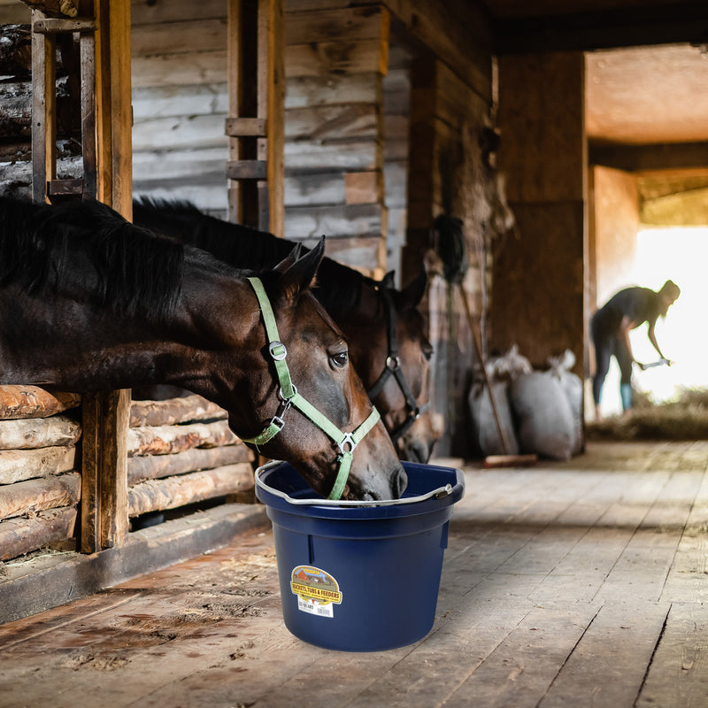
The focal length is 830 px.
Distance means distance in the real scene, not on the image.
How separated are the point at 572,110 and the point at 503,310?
5.98 ft

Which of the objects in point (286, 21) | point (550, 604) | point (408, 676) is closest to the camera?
point (408, 676)

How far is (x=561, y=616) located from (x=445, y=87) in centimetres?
460

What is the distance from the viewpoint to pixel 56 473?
105 inches

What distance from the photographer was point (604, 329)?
8938 mm

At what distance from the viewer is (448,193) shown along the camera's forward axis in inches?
246

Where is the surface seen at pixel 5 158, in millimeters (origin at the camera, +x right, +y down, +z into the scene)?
(-1333, -747, 3184)

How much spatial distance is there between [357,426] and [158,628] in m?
0.79

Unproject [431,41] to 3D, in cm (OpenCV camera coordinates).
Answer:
(54, -219, 581)

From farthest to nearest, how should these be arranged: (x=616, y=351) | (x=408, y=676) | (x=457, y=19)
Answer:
(x=616, y=351)
(x=457, y=19)
(x=408, y=676)

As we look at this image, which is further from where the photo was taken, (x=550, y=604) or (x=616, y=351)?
(x=616, y=351)

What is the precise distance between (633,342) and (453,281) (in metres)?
8.09

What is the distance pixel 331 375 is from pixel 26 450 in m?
1.00

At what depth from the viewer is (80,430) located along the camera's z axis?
9.07 feet

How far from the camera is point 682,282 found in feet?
45.6

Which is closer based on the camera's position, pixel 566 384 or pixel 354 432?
pixel 354 432

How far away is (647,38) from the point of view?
271 inches

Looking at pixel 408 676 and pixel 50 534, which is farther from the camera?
pixel 50 534

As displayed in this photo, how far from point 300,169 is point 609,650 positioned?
13.1 feet

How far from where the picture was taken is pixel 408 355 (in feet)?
12.5

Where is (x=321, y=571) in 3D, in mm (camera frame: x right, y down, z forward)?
(-82, 551, 2107)

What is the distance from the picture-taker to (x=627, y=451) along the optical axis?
7.07 m

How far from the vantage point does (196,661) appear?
6.69ft
